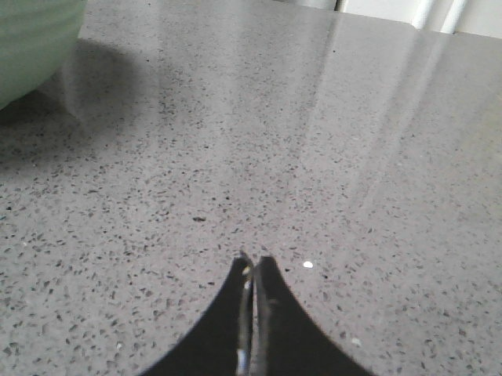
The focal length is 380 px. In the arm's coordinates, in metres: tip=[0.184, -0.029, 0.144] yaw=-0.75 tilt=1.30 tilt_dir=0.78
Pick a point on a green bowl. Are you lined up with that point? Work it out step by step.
Green bowl: pixel (39, 29)
Spot straight below the gripper: (242, 350)
Gap right in the image ≈ -0.105 m
Gap up in the image ≈ 0.116 m
Image right, in the arm's axes = (cos(yaw), sin(yaw)) = (cos(-0.75), sin(-0.75)) = (0.732, -0.682)
Image up, in the arm's axes = (-sin(yaw), cos(yaw)) = (0.682, 0.732)
Move = gap right × image right + gap up × image up = -0.105 × (0.732, -0.682) + 0.116 × (0.682, 0.732) = (0.002, 0.157) m
Goal = tip + move = (0.184, -0.029) + (0.002, 0.157) = (0.186, 0.128) m
Length of the move = √(0.002² + 0.157²) = 0.157 m
Lined up (within 0.02 m)? 0.157 ≥ 0.02, so no
